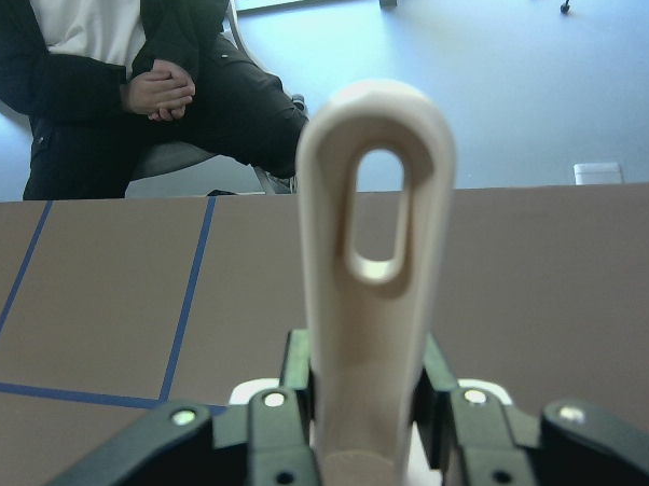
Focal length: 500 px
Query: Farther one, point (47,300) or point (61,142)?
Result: point (61,142)
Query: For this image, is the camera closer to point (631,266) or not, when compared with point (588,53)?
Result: yes
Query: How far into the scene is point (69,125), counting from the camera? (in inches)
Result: 41.5
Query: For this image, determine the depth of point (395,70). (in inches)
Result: 69.2
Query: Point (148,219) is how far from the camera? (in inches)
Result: 23.0
